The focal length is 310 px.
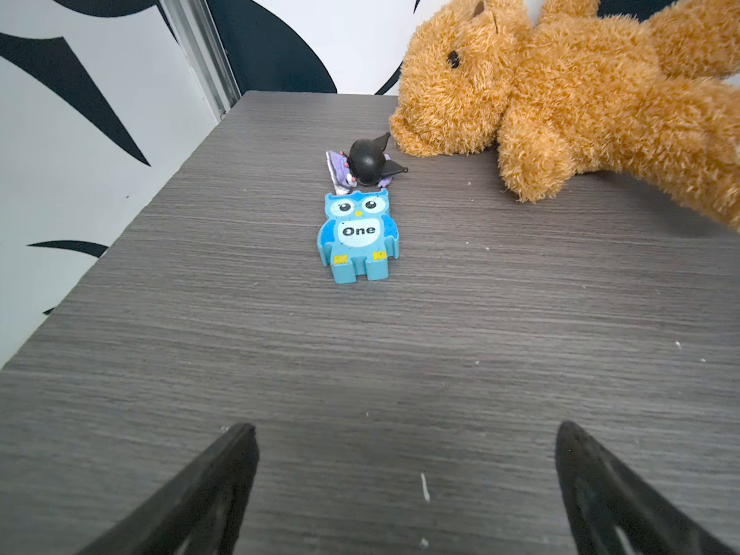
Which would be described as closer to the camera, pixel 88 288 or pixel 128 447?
pixel 128 447

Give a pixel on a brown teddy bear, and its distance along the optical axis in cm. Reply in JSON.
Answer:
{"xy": [570, 95], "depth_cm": 21.5}

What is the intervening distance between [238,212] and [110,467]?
17.9cm

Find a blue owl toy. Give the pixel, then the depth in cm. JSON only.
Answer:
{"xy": [358, 234], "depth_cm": 21.3}

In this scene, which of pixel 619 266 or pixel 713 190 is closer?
pixel 713 190

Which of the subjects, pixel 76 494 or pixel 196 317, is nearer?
pixel 76 494

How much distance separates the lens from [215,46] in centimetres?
39.2

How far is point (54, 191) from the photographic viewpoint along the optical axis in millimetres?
278

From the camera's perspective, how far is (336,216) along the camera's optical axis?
0.225m

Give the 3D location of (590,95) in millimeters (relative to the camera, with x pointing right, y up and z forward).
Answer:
(163, 126, 211)

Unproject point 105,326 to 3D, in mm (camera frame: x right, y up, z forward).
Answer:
(-167, -29, 215)

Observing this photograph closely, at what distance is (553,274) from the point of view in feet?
0.665

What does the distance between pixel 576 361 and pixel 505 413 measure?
5.2 cm

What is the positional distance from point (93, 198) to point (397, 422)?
1.082 feet

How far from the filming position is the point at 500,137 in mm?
244

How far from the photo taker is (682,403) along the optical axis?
0.484ft

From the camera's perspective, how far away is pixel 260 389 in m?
0.177

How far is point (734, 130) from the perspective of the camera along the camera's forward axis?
155mm

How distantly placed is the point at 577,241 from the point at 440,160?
0.139 meters
